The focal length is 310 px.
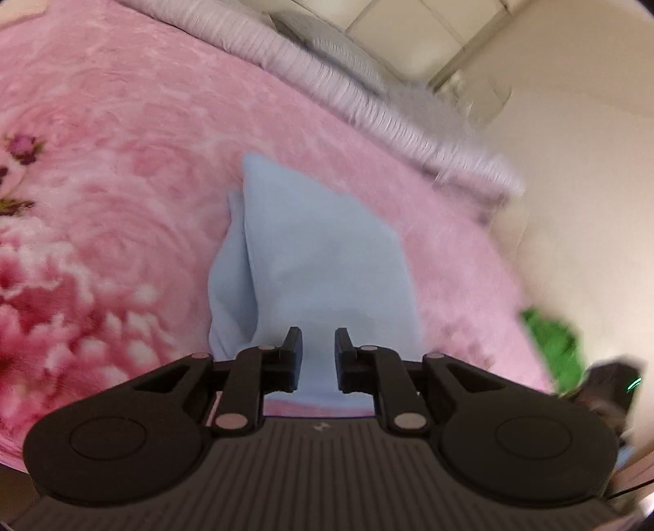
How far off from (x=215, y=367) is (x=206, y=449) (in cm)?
4.3

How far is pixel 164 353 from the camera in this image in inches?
5.91

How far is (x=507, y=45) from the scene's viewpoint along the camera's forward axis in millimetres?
1574

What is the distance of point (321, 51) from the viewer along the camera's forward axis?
0.687 m

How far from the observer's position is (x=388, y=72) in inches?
79.00

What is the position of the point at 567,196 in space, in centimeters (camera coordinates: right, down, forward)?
(121.9, -32.6, 113.2)

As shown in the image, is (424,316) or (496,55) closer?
(424,316)

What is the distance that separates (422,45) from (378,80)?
155.9 centimetres

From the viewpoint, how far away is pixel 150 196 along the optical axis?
21.3 centimetres

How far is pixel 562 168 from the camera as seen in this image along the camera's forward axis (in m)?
1.173

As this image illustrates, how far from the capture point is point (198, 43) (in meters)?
0.533

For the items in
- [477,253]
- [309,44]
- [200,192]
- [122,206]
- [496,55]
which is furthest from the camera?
[496,55]

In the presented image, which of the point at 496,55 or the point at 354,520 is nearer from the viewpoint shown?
the point at 354,520

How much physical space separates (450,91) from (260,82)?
1929 millimetres

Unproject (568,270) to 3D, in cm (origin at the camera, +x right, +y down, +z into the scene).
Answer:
(99.9, 3.4, 94.5)

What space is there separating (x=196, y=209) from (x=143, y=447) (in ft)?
0.733

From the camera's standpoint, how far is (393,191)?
2.233ft

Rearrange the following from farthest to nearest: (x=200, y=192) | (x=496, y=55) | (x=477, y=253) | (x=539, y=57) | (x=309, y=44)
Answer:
(x=496, y=55), (x=539, y=57), (x=477, y=253), (x=309, y=44), (x=200, y=192)

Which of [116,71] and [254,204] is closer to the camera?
[254,204]

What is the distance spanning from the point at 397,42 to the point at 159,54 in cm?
207.1

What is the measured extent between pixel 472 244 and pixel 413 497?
0.998 metres

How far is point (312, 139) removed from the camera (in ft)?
1.846

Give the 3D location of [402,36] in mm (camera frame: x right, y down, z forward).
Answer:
(590, -1684, 1763)
